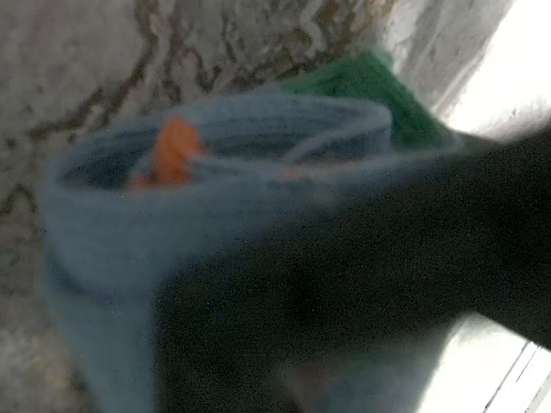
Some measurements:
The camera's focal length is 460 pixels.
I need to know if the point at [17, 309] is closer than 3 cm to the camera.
No.
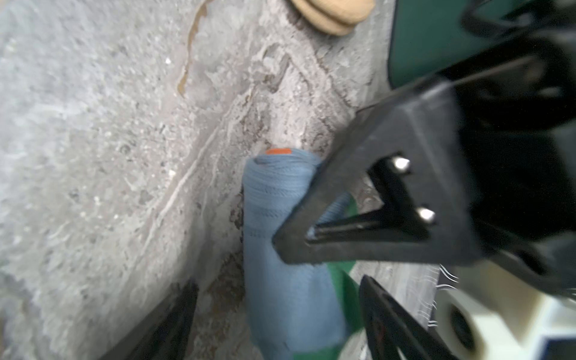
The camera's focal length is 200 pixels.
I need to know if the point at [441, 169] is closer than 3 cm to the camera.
No.
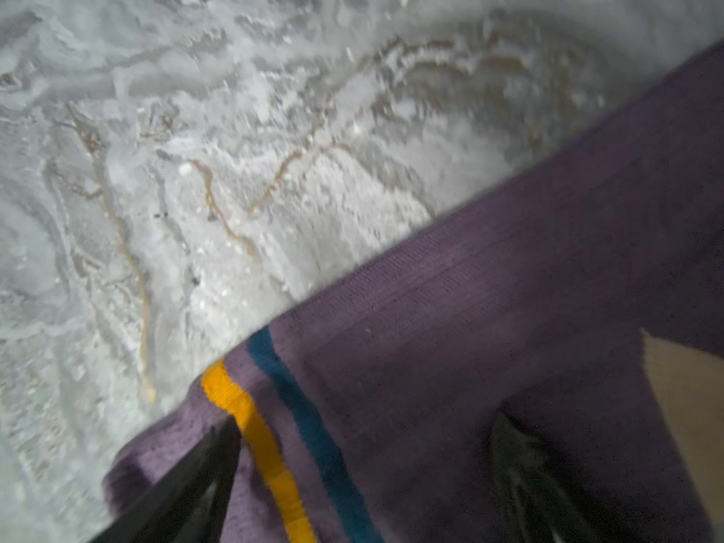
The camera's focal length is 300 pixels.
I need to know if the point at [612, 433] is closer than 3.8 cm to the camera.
No.
